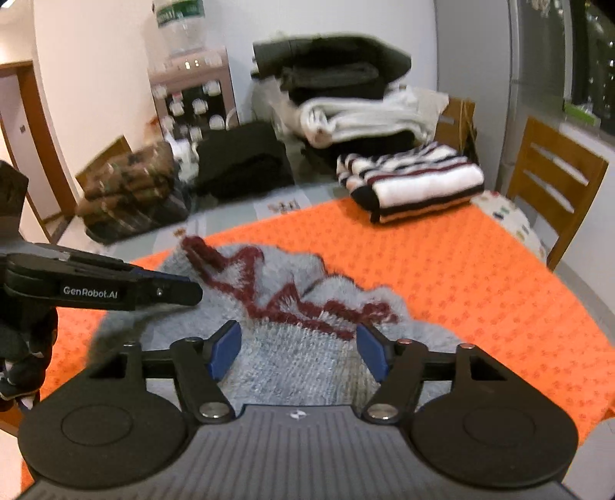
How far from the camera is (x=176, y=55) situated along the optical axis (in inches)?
28.36

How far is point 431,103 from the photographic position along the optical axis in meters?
0.989

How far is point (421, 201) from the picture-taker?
41.2 centimetres

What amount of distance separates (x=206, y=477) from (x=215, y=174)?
0.516m

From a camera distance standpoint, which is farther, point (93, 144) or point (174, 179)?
point (93, 144)

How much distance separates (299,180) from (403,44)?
1060mm

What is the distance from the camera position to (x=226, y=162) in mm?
499

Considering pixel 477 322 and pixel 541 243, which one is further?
pixel 541 243

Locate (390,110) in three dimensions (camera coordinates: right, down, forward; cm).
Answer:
(18.9, -31.2, 52.3)

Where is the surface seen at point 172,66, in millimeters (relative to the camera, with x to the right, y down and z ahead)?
(-408, -612, 690)

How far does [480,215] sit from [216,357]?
1.666 feet

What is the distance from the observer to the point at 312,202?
0.521 m

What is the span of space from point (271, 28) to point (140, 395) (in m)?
1.231

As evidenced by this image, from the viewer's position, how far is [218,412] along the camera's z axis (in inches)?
2.14

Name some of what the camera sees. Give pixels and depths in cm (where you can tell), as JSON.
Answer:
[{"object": "grey sweater", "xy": [292, 346]}, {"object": "orange mat", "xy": [499, 292], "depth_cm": 30.8}, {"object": "striped folded garment", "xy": [415, 185], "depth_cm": 40.5}]

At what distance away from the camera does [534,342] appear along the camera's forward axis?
23.8cm

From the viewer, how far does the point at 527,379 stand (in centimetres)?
20.9

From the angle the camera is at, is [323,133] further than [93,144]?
No
